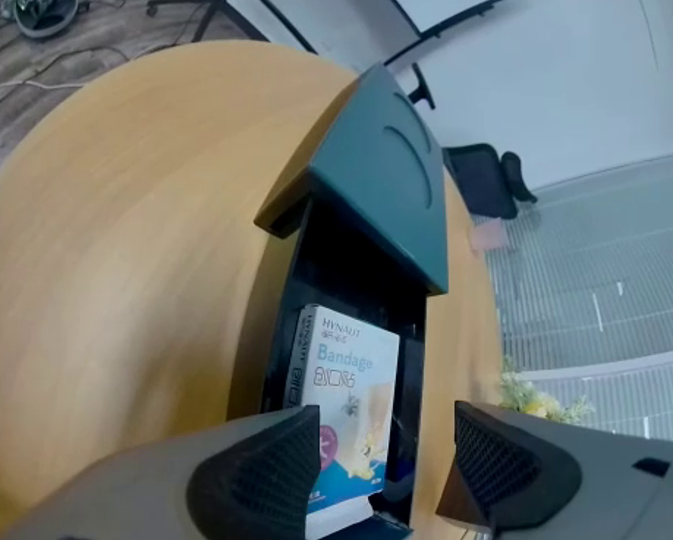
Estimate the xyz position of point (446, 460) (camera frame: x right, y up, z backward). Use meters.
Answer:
(0.150, -0.280, -0.229)

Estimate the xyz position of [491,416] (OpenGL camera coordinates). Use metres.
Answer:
(0.051, -0.050, -0.054)

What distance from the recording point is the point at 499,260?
893mm

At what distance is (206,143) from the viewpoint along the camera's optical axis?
0.457 feet

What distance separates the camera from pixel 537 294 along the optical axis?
2.175ft

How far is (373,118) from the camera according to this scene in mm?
160

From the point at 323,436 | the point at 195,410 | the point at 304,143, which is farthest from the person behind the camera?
the point at 304,143

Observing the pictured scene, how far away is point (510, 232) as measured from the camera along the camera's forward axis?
0.93 meters

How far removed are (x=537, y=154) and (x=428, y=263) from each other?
1412 millimetres

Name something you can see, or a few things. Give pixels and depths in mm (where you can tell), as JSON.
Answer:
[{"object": "open black box", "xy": [348, 266]}, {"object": "bandage box", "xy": [342, 395], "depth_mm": 130}]

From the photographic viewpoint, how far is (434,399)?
24.4 cm

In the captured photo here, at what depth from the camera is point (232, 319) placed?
0.13 meters

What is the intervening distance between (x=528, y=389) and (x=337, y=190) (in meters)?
0.41

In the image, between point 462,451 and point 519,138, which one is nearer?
point 462,451

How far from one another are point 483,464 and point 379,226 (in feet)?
0.41

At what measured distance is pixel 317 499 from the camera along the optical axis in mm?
89

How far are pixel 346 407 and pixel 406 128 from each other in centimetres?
25.8

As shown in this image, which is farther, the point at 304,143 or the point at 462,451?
the point at 304,143
